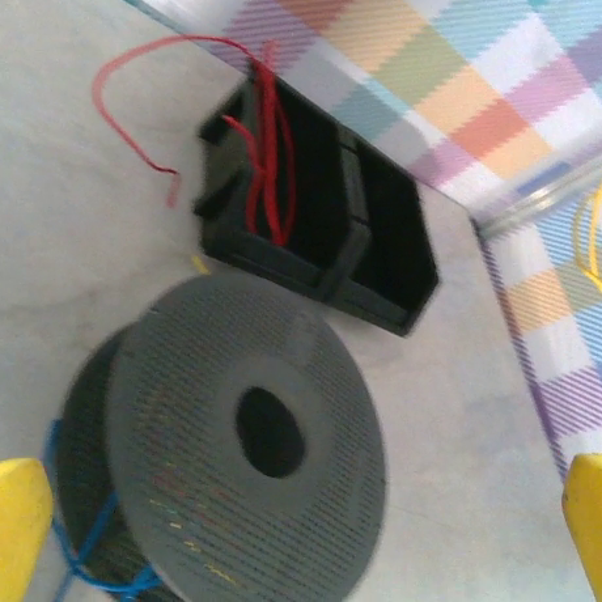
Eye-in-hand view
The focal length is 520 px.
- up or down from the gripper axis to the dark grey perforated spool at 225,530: Down.
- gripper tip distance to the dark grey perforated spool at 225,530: 176 mm.
